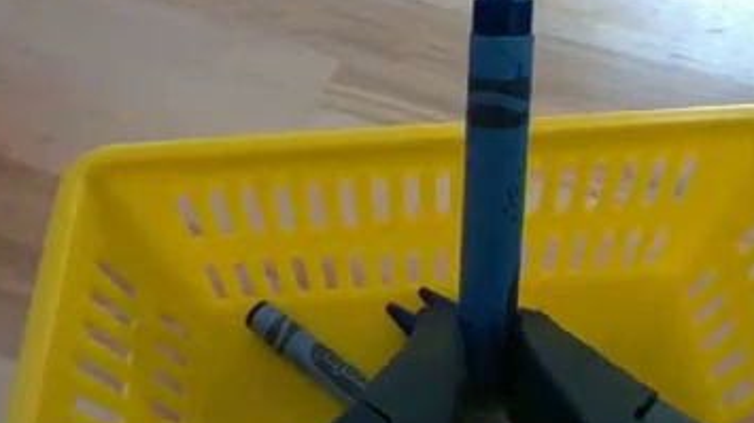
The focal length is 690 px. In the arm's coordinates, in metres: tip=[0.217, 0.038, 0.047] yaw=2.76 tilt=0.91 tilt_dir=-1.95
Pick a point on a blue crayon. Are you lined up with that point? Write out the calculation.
Blue crayon: at (491, 158)
Where the gripper would land, going straight down: (496, 340)
Error right in the picture ≈ -0.002 m
Error up in the picture ≈ 0.014 m
Picture right, in the arm's axes = (cos(yaw), sin(yaw)) = (cos(2.76), sin(2.76)) = (-0.928, 0.372)
Picture up, in the arm's axes = (-sin(yaw), cos(yaw)) = (-0.372, -0.928)
Move = error right × picture right + error up × picture up = -0.002 × (-0.928, 0.372) + 0.014 × (-0.372, -0.928) = (-0.003, -0.014) m
Target = tip + move = (0.217, 0.038) + (-0.003, -0.014) = (0.214, 0.024) m
Length of the move = √((-0.003)² + (-0.014)²) = 0.014 m
Lined up (within 0.02 m)? 0.014 < 0.02, so yes
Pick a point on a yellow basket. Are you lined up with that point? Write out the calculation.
Yellow basket: at (735, 224)
Where the gripper would land, going straight down: (496, 340)
Error right in the picture ≈ 0.060 m
Error up in the picture ≈ 0.041 m
Picture right, in the arm's axes = (cos(yaw), sin(yaw)) = (cos(2.76), sin(2.76)) = (-0.928, 0.372)
Picture up, in the arm's axes = (-sin(yaw), cos(yaw)) = (-0.372, -0.928)
Move = error right × picture right + error up × picture up = 0.060 × (-0.928, 0.372) + 0.041 × (-0.372, -0.928) = (-0.071, -0.016) m
Target = tip + move = (0.217, 0.038) + (-0.071, -0.016) = (0.146, 0.022) m
Length of the move = √((-0.071)² + (-0.016)²) = 0.073 m
Lined up (within 0.02 m)? 0.073 ≥ 0.02, so no
